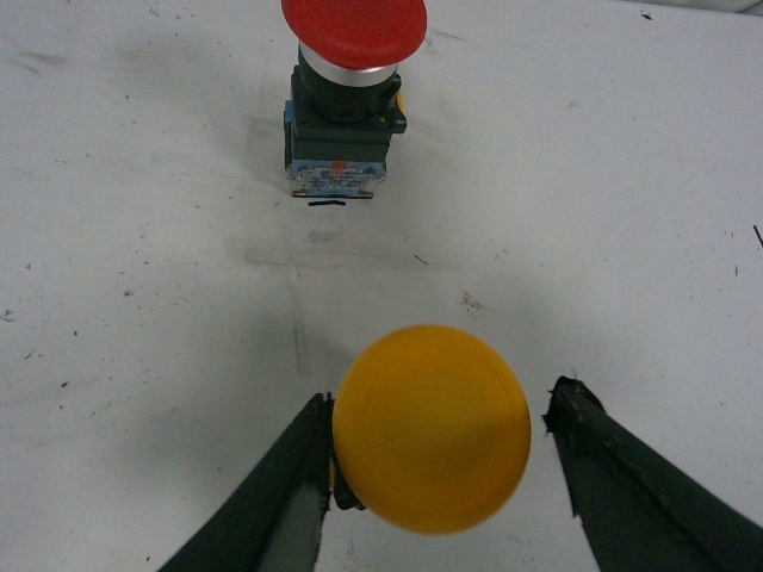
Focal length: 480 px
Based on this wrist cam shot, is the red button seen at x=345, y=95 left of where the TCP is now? yes
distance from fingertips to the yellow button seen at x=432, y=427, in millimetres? ~15 mm
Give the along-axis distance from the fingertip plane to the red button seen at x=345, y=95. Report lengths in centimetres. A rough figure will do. ~7 cm
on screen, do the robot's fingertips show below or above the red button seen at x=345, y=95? below
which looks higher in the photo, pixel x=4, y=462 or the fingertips the fingertips
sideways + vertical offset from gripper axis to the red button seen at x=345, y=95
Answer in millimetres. left: 19 mm / up: 50 mm
